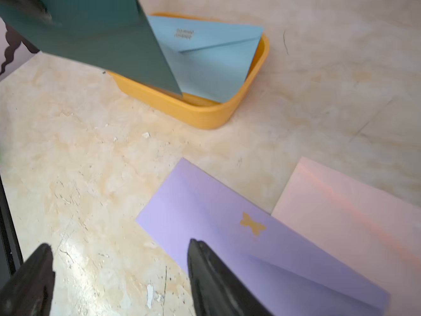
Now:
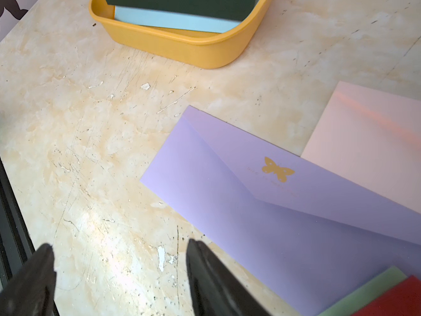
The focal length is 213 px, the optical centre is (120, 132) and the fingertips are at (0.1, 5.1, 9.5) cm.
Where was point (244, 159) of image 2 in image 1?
[225, 211]
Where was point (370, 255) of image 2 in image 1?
[320, 307]
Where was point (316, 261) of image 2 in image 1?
[281, 309]
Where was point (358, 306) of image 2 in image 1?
out of view
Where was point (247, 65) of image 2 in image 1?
[231, 130]
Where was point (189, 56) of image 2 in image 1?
[185, 117]
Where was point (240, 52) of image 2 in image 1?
[226, 119]
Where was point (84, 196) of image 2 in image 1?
[82, 229]
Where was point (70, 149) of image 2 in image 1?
[72, 182]
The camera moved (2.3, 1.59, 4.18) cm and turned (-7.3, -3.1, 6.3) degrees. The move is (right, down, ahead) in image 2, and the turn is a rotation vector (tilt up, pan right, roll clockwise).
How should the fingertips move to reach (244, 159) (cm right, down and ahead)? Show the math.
Same point in image 1: (225, 211)
Lens distortion: small, but non-square pixels can throw off triangulation
Estimated depth ≈ 22.7 cm
Right of the camera ≈ 13.2 cm
Down from the camera ≈ 2.7 cm
Offset = (right, down, depth) − fingertips = (13.2, 2.7, 22.7) − (0.1, 5.1, 9.5) = (13.1, -2.4, 13.2) cm
Between the fingers? no
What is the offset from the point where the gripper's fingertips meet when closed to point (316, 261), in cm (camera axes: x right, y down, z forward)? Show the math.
Same point in image 1: (281, 309)
Lens distortion: small
Without the rotation = (281, 309) rotated by (7.3, 3.1, -6.3) degrees = (301, 256)
Disparity in x = 301 − 316 = -15 px
Pixels from centre = 301 − 120 = 181 px
Depth = (focal length × move right − pixels from centre × move ahead) / disparity = (213 × 2.3 − 181 × 4.18) / (-15) = (489.9 − 756.58) / (-15) = -266.68 / (-15) = 17.8 cm
Right of the camera ≈ 16.4 cm
Down from the camera ≈ 10.1 cm
Offset = (right, down, depth) − fingertips = (16.4, 10.1, 17.8) − (0.1, 5.1, 9.5) = (16.3, 5.0, 8.3) cm
Between the fingers? no
